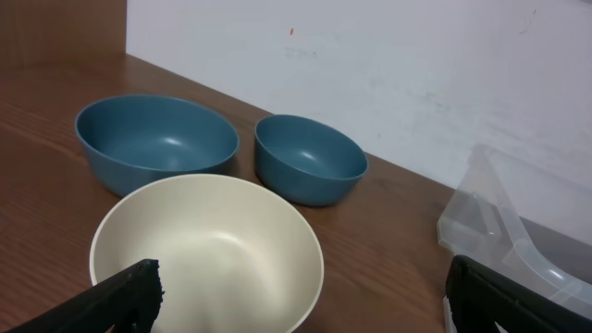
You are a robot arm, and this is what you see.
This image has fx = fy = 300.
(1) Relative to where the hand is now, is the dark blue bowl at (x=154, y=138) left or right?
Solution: left
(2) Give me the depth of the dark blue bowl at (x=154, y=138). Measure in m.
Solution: 0.402
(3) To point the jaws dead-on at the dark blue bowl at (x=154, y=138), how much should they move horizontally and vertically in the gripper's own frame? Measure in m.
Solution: 0.193 left and 0.070 down
